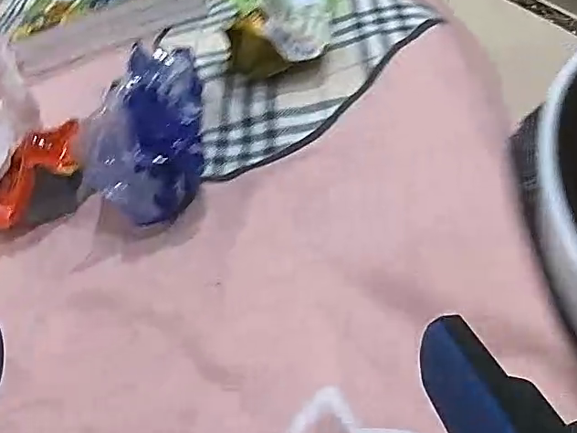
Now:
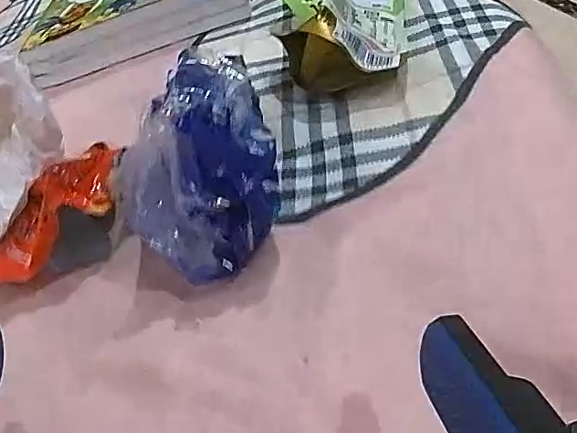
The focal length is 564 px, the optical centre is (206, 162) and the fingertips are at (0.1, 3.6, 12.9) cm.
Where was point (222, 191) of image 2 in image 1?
[160, 152]
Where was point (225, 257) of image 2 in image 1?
[163, 205]
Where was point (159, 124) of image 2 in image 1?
[113, 101]
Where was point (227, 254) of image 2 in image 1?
[165, 203]
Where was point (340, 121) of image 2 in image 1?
[269, 102]
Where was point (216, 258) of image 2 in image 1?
[156, 206]
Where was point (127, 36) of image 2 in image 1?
[101, 29]
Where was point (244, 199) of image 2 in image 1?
[175, 158]
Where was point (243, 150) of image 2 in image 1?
[177, 120]
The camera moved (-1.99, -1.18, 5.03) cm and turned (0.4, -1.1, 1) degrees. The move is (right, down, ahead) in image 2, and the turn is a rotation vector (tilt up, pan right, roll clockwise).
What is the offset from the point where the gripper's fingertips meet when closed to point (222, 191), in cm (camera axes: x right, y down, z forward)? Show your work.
Same point in image 1: (160, 152)
Lens distortion: small
Without the rotation = (160, 152) rotated by (-0.4, 1.1, -1) degrees = (171, 157)
Parallax in x = 171 - 222 = -51 px
Pixels from centre = 171 - 206 = -35 px
Depth = (focal length * move right - pixels from centre * move ahead) / parallax = (564 * (-1.99) - (-35) * 5.03) / (-51) = (-1122.36 - (-176.05)) / (-51) = -946.31 / (-51) = 18.6 cm
Right of the camera = (x - centre x) * depth / focal length = (222 - 206) * 18.6 / 564 = 0.5 cm
Down from the camera = (y - centre y) * depth / focal length = (191 - 162) * 18.6 / 564 = 1.0 cm
From the fingertips = (right, down, depth) - fingertips = (0.5, 1.0, 18.6) - (0.1, 3.6, 12.9) = (0.4, -2.6, 5.7) cm
Would the fingertips close on that exact spot? no
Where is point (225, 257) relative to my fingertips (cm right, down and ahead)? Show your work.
Same point in image 1: (163, 205)
Lens distortion: small
Without the rotation = (163, 205) rotated by (-0.4, 1.1, -1) degrees = (175, 210)
Parallax in x = 175 - 225 = -50 px
Pixels from centre = 175 - 206 = -31 px
Depth = (focal length * move right - pixels from centre * move ahead) / parallax = (564 * (-1.99) - (-31) * 5.03) / (-50) = (-1122.36 - (-155.93)) / (-50) = -966.43 / (-50) = 19.3 cm
Right of the camera = (x - centre x) * depth / focal length = (225 - 206) * 19.3 / 564 = 0.7 cm
Down from the camera = (y - centre y) * depth / focal length = (257 - 162) * 19.3 / 564 = 3.3 cm
From the fingertips = (right, down, depth) - fingertips = (0.7, 3.3, 19.3) - (0.1, 3.6, 12.9) = (0.6, -0.3, 6.4) cm
Would the fingertips close on that exact spot? no
